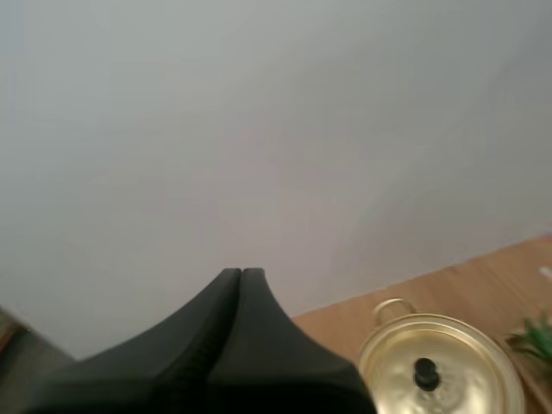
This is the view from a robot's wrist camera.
i need the depth for the spot at pixel x=183, y=184
Measure in centimeters.
=> approximately 42.1 centimeters
Is the spot at pixel x=344, y=319 or is the spot at pixel x=328, y=48 the farther one from the camera?
=> the spot at pixel x=344, y=319
Measured from the camera, is the spot at pixel x=529, y=71 farther than the spot at pixel x=58, y=300?
=> no
Please determine how far apart the spot at pixel x=417, y=48 and the spot at pixel x=358, y=111 are. Measure in centimeters.
=> approximately 9.0 centimeters
Depth reading at the spot at pixel x=358, y=111 (centimeters)?
=> approximately 39.5 centimeters
Please report the distance between the lens and the spot at pixel x=417, y=48. Measure in centimeters.
=> approximately 36.2 centimeters
Any idea how far the spot at pixel x=183, y=184 is from the spot at pixel x=344, y=319 (centimeters)?
=> approximately 34.1 centimeters
What's the as-the-crow-flies distance from the spot at pixel x=58, y=300 to the spot at pixel x=529, y=71 (centimeters)?
=> approximately 71.3 centimeters
